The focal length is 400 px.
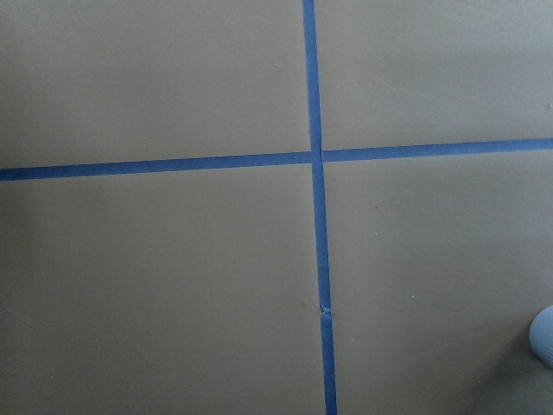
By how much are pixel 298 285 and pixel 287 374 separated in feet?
0.26

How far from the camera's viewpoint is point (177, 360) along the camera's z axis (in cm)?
34.9

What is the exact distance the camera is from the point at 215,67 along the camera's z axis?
0.34 metres

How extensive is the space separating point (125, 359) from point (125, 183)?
0.15 metres

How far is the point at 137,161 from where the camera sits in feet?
1.12

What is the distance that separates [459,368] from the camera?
35.8 cm

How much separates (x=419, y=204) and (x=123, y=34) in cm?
29.2

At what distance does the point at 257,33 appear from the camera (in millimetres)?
341

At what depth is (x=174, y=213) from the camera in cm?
34.4

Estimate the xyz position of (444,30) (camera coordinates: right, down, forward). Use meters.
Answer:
(0.145, -0.155, 0.346)

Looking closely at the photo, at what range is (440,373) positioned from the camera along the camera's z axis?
1.174 feet

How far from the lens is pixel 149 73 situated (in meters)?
0.34

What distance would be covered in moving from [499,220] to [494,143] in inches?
2.67

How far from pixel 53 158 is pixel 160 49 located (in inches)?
5.08

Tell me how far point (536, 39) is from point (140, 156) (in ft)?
1.18

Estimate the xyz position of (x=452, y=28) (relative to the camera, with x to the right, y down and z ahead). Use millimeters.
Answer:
(152, -156, 347)

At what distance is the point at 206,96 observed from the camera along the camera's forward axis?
341 mm

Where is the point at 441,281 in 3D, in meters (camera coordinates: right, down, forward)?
(0.146, 0.063, 0.355)

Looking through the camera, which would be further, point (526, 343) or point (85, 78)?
point (526, 343)
